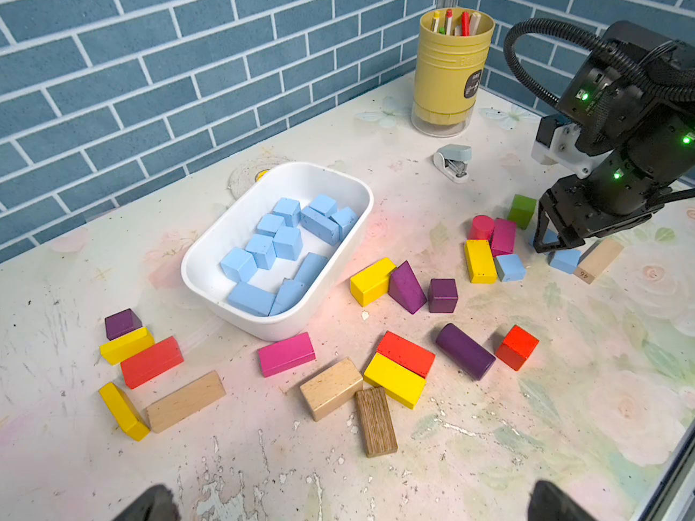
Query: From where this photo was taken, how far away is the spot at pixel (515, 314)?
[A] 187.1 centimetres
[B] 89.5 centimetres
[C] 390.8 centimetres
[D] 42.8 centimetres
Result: D
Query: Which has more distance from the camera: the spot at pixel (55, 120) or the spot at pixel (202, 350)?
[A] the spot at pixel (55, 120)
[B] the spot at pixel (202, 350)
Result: A
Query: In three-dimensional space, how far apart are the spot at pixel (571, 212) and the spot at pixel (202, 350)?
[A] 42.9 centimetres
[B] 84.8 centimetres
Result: A
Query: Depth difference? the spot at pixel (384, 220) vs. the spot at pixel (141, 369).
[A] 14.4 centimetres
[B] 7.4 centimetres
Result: A
